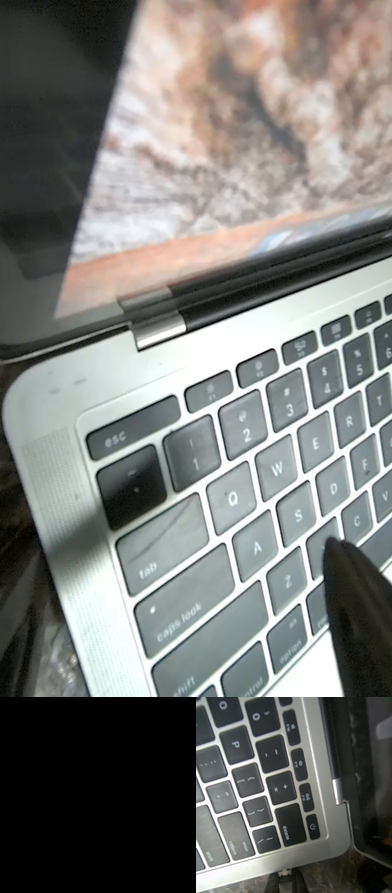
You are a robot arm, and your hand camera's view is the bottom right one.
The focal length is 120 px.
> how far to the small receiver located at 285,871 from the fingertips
approximately 0.7cm
